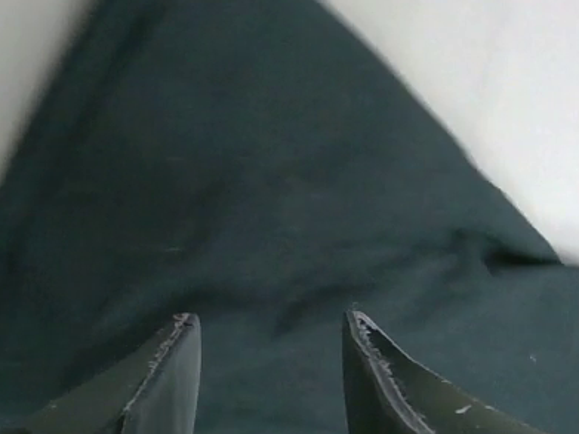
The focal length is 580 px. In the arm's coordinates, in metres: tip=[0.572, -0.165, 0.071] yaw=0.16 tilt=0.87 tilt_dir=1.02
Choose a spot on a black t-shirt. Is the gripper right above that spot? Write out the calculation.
Black t-shirt: pixel (230, 163)
Going straight down, the gripper lands at: (190, 288)
Offset right in the image: about 0.014 m
Offset up in the image: about 0.037 m
Image right, in the arm's axes = (cos(yaw), sin(yaw)) = (cos(0.16), sin(0.16)) = (0.987, 0.159)
Image up, in the arm's axes = (-sin(yaw), cos(yaw)) = (-0.159, 0.987)
Move = offset right * image right + offset up * image up = 0.014 * (0.987, 0.159) + 0.037 * (-0.159, 0.987) = (0.008, 0.039) m
New position = tip + move = (0.572, -0.165) + (0.008, 0.039) = (0.580, -0.126) m
Length of the move = sqrt(0.008^2 + 0.039^2) = 0.040 m
Lined up (within 0.02 m)? 0.040 >= 0.02, so no
